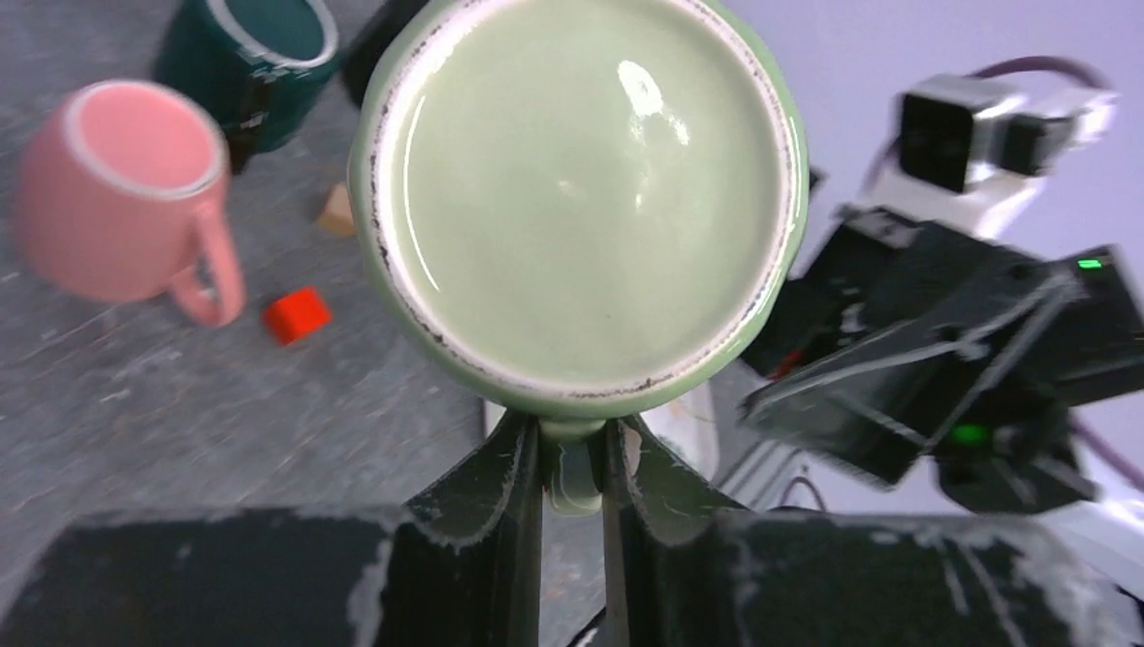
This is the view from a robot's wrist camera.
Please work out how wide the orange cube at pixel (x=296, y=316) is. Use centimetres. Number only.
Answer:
3.6
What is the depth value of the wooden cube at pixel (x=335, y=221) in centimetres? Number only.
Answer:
40.3
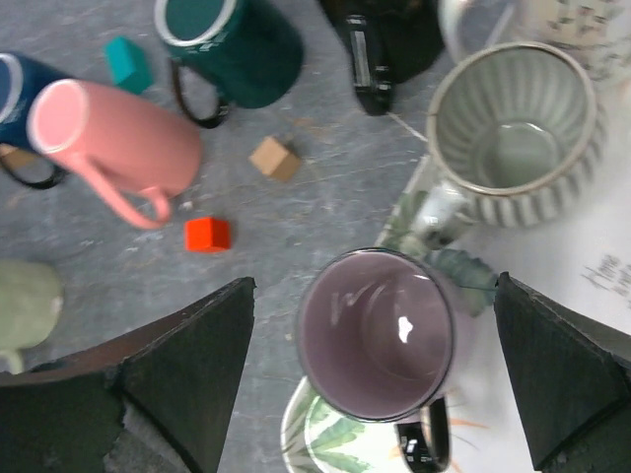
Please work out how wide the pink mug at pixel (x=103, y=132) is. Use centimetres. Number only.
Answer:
8.0
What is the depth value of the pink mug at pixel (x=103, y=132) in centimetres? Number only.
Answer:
31.2
